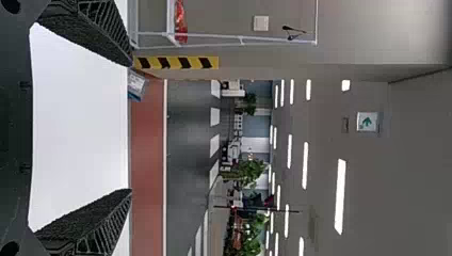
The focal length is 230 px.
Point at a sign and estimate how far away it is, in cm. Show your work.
Location: (368, 117)
Endpoints: (357, 122), (377, 122)
Size in pixels = 377 - 357 = 20 px
Physical size ≈ 23.6 cm
Distance from the camera = focal length · physical size / size in pixels = 230 · 23.6 / 20 = 271.4 cm
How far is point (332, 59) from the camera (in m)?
1.909
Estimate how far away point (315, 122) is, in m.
5.644
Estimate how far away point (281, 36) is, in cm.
195.4
